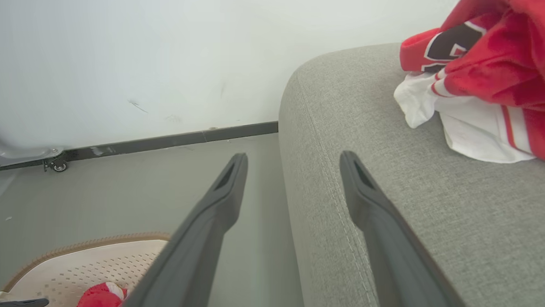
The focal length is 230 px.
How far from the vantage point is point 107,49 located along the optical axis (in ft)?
1.905

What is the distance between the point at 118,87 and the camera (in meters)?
0.648

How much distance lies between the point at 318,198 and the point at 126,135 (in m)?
0.751

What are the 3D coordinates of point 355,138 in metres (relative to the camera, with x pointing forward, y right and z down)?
(0.225, 0.080, -0.014)

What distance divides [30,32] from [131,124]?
312 mm

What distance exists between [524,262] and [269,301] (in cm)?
41.6

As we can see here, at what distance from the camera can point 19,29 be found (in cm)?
52.7

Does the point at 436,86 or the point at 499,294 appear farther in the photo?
the point at 436,86

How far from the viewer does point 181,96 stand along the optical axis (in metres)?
0.686

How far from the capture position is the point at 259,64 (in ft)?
2.095

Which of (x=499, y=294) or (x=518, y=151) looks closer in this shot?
(x=499, y=294)

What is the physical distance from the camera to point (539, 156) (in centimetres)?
15.0

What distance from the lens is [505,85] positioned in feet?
0.417

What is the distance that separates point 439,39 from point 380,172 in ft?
0.358

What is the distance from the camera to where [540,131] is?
145 mm

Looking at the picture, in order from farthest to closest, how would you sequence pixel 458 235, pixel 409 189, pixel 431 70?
pixel 431 70, pixel 409 189, pixel 458 235

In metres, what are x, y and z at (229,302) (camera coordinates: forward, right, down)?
(0.450, -0.083, 0.284)

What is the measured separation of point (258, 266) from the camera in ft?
1.613

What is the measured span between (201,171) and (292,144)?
1.516ft

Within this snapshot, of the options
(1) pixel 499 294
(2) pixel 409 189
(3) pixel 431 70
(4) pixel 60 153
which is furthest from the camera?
(4) pixel 60 153

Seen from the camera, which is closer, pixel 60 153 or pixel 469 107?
pixel 469 107

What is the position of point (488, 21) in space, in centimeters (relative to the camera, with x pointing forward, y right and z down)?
(13.6, 13.5, -8.3)
